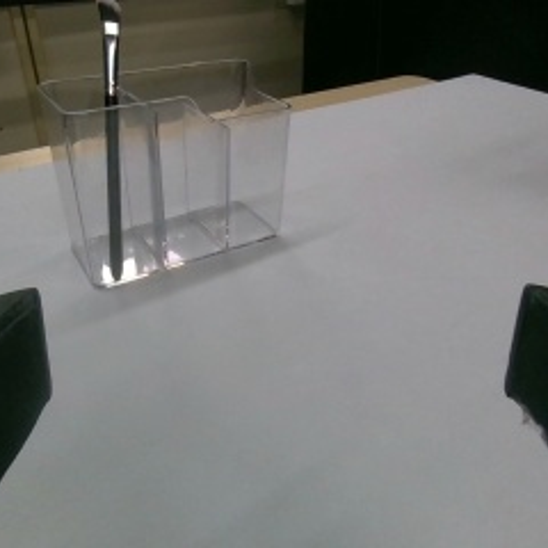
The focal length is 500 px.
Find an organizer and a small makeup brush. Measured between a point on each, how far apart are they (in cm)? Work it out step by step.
Organizer: at (202, 129), depth: about 25.9 cm
Small makeup brush: at (113, 30), depth: about 27.1 cm
Gap in the image plane: about 7.6 cm
Depth gap = 27.1 - 25.9 = 1.2 cm
Distance = sqrt(gap in the image plane^2 + depth gap^2) = sqrt(7.6^2 + 1.2^2) = 7.7 cm
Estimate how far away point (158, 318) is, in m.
0.26
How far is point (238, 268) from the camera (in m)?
0.30
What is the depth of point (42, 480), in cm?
18.8
